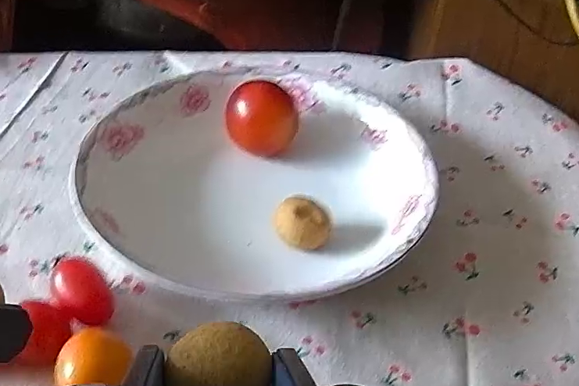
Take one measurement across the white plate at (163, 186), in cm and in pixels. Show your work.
True span ≈ 17.9 cm
Edges: (71, 180), (437, 189)
Span in the image = sqrt((437 - 71)^2 + (189 - 180)^2) = 366 px
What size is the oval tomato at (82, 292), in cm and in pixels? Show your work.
True span ≈ 3.4 cm
Edges: (55, 265), (108, 318)
Span in the image = sqrt((108 - 55)^2 + (318 - 265)^2) = 75 px
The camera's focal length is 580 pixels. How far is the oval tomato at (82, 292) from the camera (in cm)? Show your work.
Depth = focal length * true span / span in the image = 580 * 3.4 / 75 = 26.3 cm
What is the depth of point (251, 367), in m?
0.135
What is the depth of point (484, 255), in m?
0.282
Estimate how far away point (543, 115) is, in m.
0.338
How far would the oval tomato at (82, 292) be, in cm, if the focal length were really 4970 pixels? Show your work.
Depth = focal length * true span / span in the image = 4970 * 3.4 / 75 = 225.3 cm
